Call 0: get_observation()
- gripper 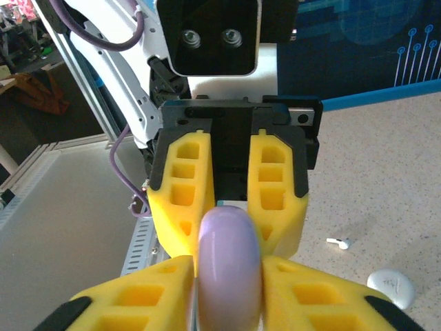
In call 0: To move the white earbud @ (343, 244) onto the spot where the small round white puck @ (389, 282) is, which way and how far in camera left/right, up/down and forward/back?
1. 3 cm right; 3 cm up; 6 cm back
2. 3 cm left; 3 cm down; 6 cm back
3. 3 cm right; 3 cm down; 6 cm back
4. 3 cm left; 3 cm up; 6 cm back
3

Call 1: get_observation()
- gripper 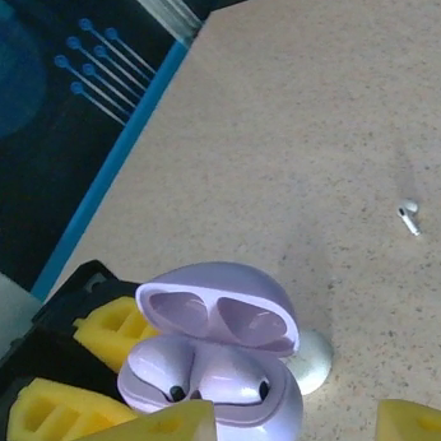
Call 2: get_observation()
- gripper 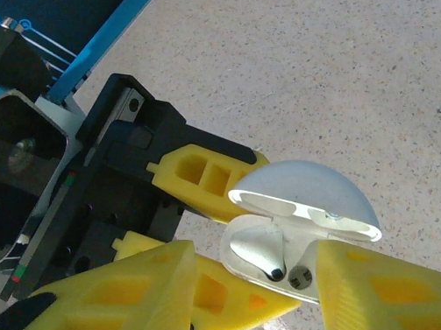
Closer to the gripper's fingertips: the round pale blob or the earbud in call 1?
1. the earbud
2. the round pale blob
1

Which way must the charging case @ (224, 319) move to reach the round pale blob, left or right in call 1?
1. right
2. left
1

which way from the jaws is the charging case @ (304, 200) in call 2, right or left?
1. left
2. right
2

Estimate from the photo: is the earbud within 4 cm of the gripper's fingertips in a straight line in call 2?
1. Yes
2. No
1

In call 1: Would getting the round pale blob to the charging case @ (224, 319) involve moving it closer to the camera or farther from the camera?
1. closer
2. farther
1

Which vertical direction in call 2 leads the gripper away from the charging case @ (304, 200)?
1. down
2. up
1

